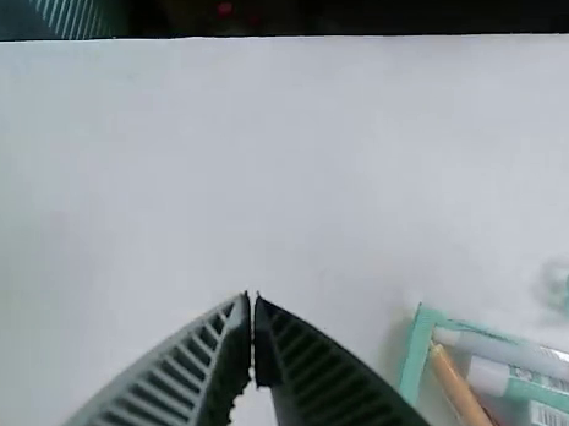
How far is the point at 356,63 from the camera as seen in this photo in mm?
416

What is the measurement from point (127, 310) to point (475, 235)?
0.23 meters

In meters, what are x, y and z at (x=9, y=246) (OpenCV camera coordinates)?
(-0.186, 0.023, 0.376)

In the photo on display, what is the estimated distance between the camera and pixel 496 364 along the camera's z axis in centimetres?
32.7

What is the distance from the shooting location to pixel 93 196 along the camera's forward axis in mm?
387

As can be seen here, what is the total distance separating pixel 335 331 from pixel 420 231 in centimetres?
8.6

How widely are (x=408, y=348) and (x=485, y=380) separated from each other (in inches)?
1.85

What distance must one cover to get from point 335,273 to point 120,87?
21.8 centimetres

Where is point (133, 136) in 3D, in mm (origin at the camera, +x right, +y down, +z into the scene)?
(-110, -56, 404)

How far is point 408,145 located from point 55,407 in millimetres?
282

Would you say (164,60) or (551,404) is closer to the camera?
(551,404)

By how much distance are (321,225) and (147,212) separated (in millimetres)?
119

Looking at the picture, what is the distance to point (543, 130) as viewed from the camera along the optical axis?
384 mm

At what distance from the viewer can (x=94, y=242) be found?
0.37 m

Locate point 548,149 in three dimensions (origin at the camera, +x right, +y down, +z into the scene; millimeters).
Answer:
(181, -43, 378)

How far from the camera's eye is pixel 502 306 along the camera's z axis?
0.34 m

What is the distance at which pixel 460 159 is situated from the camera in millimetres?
379

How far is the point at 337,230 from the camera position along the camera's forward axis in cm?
36.5

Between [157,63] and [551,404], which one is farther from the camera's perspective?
[157,63]

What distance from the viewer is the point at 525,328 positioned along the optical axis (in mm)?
333
